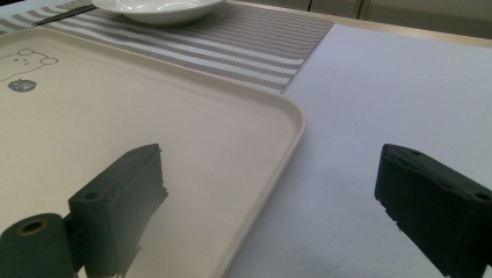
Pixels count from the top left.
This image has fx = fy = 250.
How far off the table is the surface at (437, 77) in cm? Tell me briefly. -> Its height is 0.0 centimeters.
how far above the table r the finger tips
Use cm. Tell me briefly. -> I'd estimate 5.0 centimeters.
